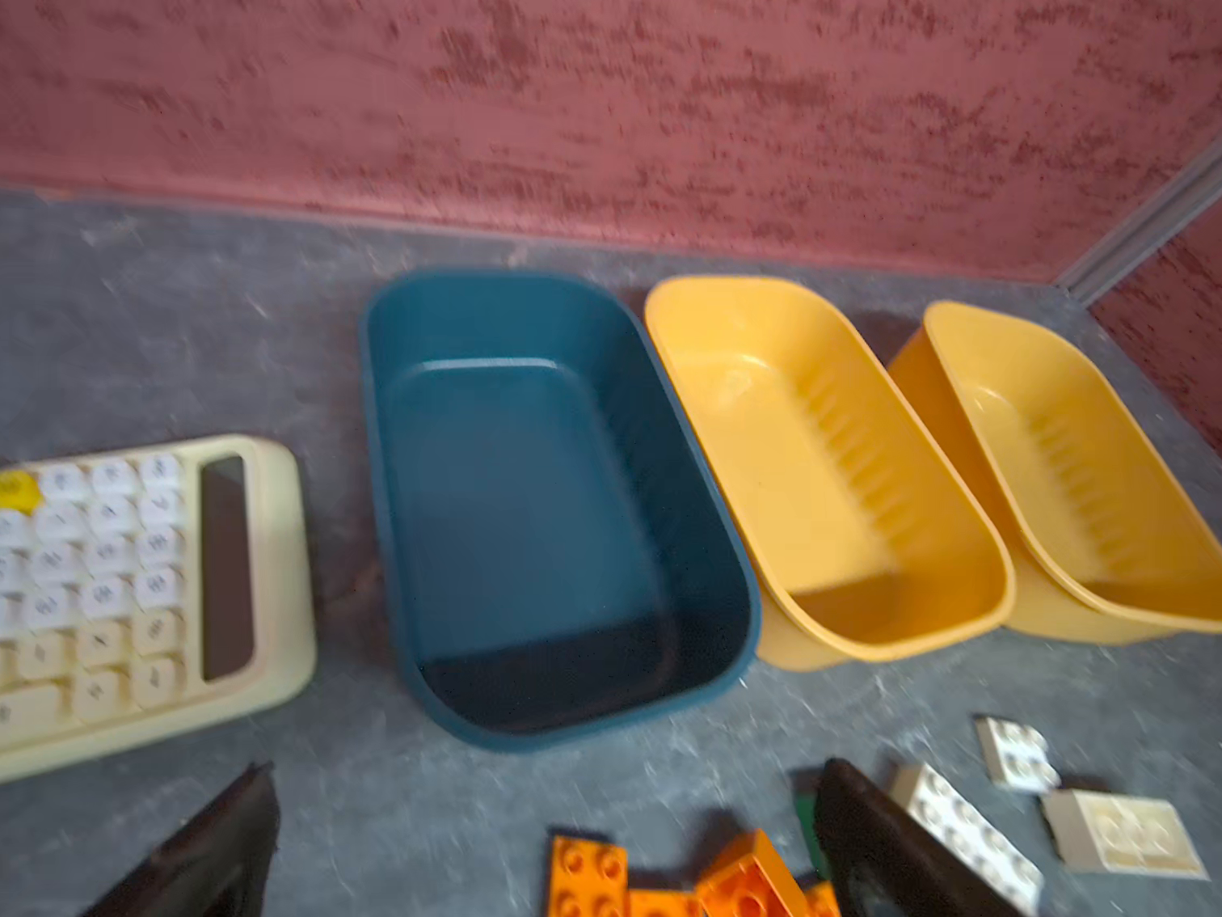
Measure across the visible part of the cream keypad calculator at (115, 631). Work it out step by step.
Physical span ≈ 12.5 cm
Edges: (91, 455), (131, 746)
Span in the image = √((131 - 91)² + (746 - 455)²) = 294 px
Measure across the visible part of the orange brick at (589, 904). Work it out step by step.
Physical span ≈ 3.2 cm
Edges: (548, 903), (625, 905)
Span in the image = √((625 - 548)² + (905 - 903)²) = 77 px
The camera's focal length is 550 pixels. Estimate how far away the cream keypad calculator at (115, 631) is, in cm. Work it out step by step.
Distance from the camera = focal length · physical span / span in the image = 550 · 12.5 / 294 = 23.4 cm
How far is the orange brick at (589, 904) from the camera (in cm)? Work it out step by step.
Distance from the camera = focal length · physical span / span in the image = 550 · 3.2 / 77 = 22.9 cm
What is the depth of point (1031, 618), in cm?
33.5
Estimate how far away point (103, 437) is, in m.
0.282
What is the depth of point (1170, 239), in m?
0.612
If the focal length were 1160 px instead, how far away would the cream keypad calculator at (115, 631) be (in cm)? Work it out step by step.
Distance from the camera = focal length · physical span / span in the image = 1160 · 12.5 / 294 = 49.3 cm
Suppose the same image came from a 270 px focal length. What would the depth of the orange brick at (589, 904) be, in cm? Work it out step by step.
Distance from the camera = focal length · physical span / span in the image = 270 · 3.2 / 77 = 11.2 cm
